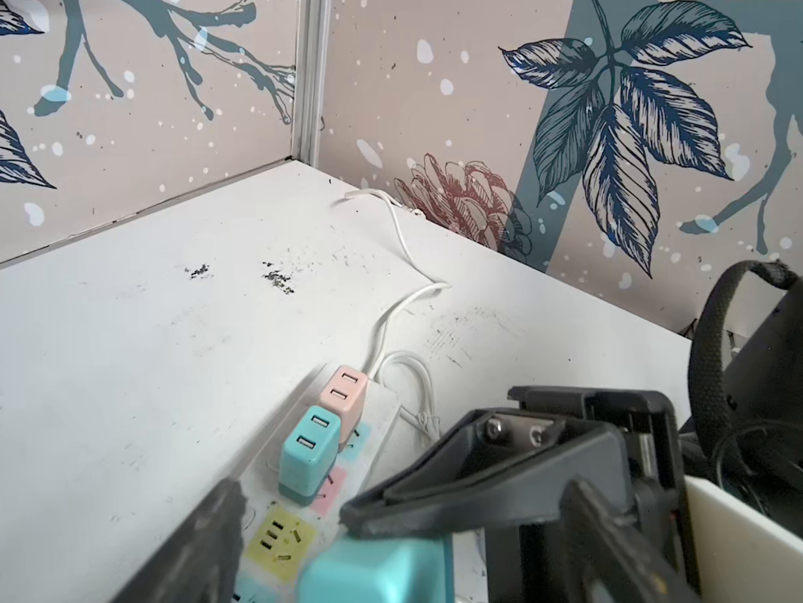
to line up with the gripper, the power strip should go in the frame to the right.
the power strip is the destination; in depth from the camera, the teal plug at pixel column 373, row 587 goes farther
